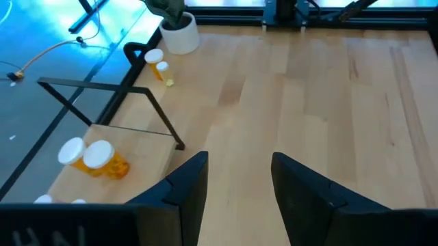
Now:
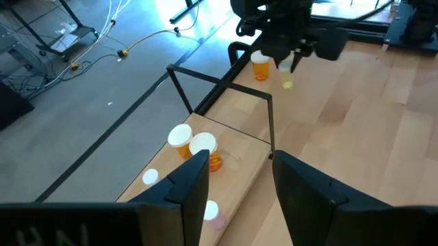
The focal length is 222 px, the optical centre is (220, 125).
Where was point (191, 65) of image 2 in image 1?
[103, 76]
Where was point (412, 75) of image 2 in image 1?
[287, 49]
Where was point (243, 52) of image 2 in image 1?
[139, 52]
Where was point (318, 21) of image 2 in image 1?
[207, 12]
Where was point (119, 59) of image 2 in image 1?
[12, 83]
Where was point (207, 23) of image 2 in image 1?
[114, 27]
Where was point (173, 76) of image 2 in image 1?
[52, 91]
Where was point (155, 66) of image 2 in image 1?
hidden
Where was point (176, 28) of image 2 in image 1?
[78, 38]
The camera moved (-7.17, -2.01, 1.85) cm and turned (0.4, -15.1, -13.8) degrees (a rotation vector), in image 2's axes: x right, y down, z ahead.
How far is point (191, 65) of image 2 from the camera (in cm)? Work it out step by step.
Match in image 1: (103, 76)
Lens distortion: small
Corrected for the turn = (103, 76) rotated by (-0.4, 15.1, 13.8) degrees = (183, 64)
Disparity in x = 183 - 191 = -8 px, too small to triangulate
Estimated depth ≈ 214.0 cm
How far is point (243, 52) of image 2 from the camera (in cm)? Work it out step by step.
Match in image 1: (139, 52)
Lens distortion: small
Corrected for the turn = (139, 52) rotated by (-0.4, 15.1, 13.8) degrees = (219, 48)
Disparity in x = 219 - 243 = -24 px
Pixels from centre = 219 - 220 = -1 px
Depth = (focal length × move right - pixels from centre × move ahead) / disparity = (222 × (-7.17) - (-1) × 1.85) / (-24) = (-1591.74 - (-1.85)) / (-24) = -1589.89 / (-24) = 66.2 cm
